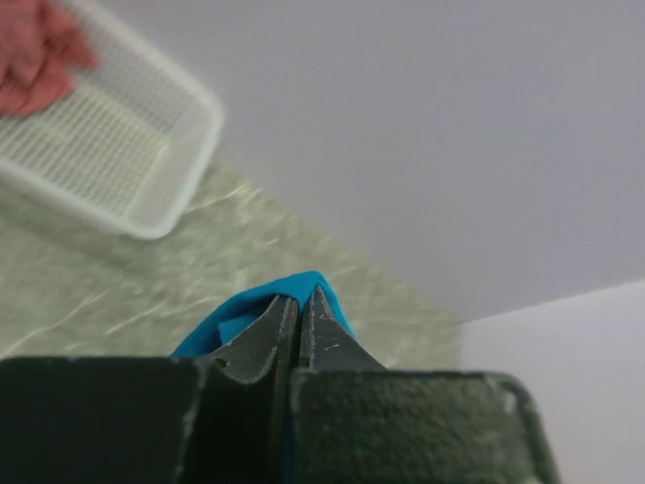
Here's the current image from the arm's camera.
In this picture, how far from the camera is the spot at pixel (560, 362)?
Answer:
~84.9 cm
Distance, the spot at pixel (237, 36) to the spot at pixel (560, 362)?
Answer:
~88.9 cm
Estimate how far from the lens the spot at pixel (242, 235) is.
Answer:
~67.2 cm
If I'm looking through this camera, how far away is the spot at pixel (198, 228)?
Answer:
~61.7 cm
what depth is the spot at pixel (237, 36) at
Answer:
~51.1 cm
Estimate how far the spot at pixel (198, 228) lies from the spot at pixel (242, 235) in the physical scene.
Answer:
~8.1 cm
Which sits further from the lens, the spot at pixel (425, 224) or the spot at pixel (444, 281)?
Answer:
the spot at pixel (444, 281)
